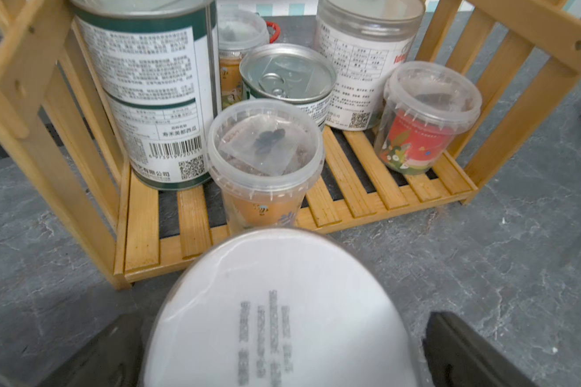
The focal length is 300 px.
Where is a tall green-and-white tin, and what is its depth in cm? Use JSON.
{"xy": [146, 82], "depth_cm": 15.2}
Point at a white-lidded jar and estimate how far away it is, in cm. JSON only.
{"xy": [365, 46], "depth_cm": 22.2}
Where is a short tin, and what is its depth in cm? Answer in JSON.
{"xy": [288, 76], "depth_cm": 22.5}
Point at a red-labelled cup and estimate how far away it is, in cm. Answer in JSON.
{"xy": [430, 110], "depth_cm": 20.1}
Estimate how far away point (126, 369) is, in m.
0.091
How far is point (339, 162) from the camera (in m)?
0.258
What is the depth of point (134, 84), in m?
0.152
